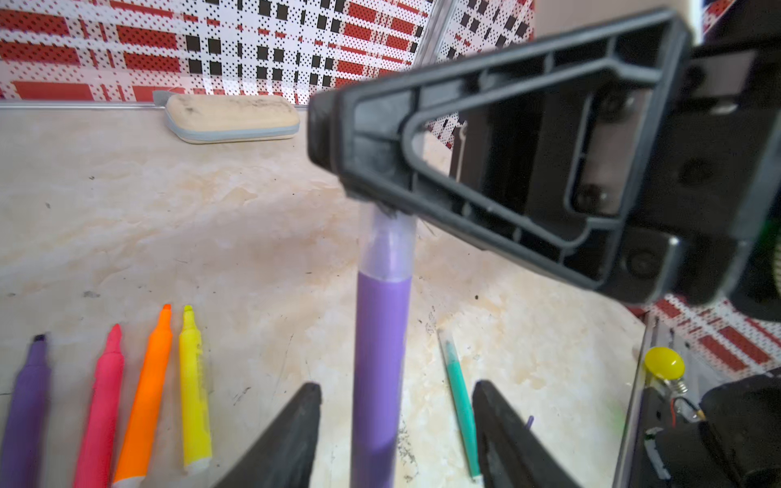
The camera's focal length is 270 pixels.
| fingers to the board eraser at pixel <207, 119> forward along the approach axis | 0.34 meters |
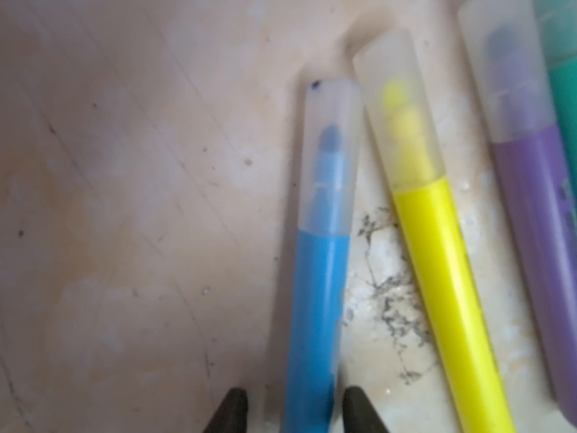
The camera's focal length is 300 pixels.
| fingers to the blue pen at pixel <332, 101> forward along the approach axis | 0.02 meters |
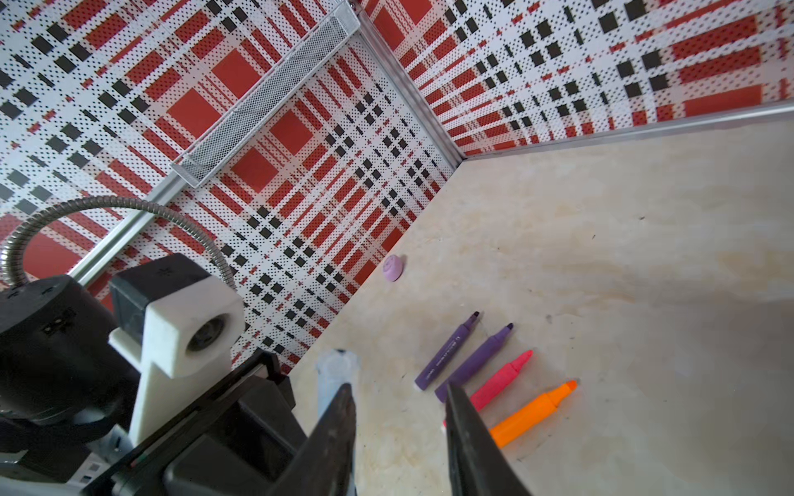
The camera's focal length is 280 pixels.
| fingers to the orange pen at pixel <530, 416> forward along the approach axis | 0.10 meters |
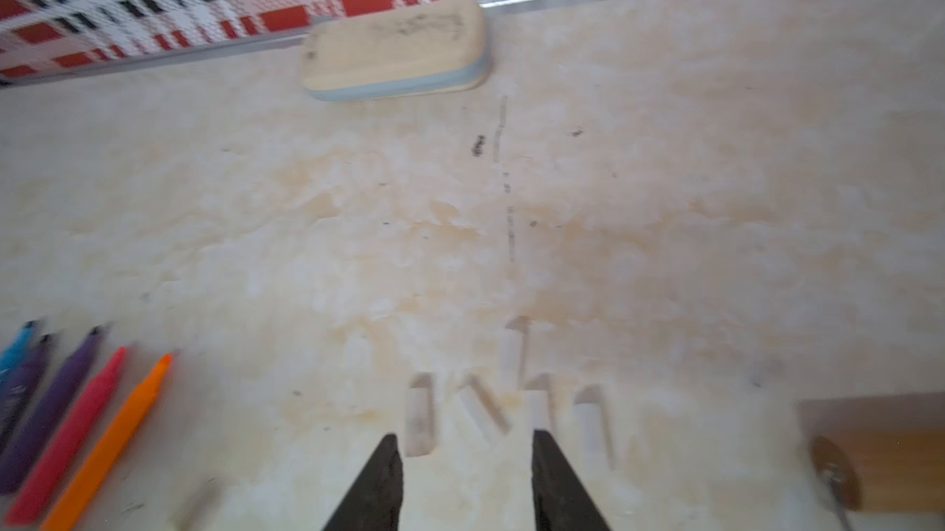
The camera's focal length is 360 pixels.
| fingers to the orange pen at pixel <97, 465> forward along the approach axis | 0.10 meters |
